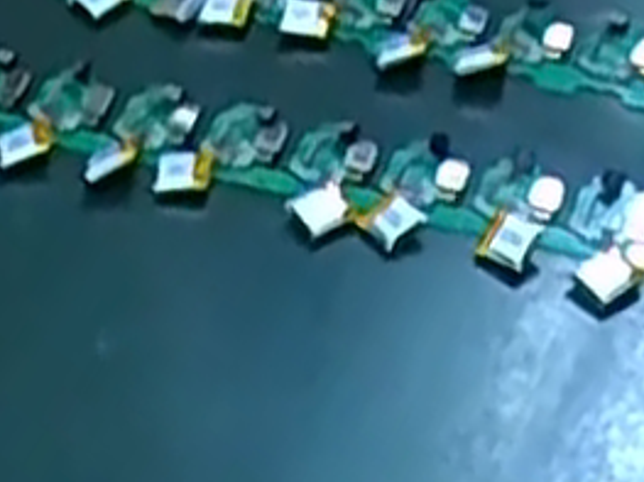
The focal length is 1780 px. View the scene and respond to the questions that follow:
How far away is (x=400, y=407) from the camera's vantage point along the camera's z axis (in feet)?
1.539

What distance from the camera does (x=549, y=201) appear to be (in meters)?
0.516

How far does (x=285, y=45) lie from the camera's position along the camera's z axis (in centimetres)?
57.7

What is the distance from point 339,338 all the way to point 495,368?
0.045 metres

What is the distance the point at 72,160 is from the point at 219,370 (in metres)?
0.096

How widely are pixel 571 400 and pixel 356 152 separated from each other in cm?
10.8

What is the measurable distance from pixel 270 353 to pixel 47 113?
11.8 cm

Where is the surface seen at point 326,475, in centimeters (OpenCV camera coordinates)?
(0.1, 6.0, 45.5)

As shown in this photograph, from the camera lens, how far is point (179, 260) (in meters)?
0.515

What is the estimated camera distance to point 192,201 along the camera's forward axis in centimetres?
52.8

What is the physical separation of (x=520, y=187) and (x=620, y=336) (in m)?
0.059

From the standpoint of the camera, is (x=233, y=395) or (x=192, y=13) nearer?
(x=233, y=395)

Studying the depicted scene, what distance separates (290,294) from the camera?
50.0cm

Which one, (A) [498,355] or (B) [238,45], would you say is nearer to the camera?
(A) [498,355]

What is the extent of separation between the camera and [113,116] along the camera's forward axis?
21.59 inches

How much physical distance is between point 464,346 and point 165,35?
163 mm

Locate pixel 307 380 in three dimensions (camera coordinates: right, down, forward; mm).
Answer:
(-4, 38, 481)

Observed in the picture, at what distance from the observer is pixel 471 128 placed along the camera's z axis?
551mm

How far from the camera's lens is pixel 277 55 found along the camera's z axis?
22.54 inches

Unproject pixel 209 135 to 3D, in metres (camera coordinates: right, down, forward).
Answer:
(-0.034, -0.032, 0.539)

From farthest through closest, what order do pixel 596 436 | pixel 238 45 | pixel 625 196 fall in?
1. pixel 238 45
2. pixel 625 196
3. pixel 596 436

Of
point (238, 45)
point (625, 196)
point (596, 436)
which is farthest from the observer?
point (238, 45)

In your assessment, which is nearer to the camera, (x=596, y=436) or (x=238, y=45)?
(x=596, y=436)
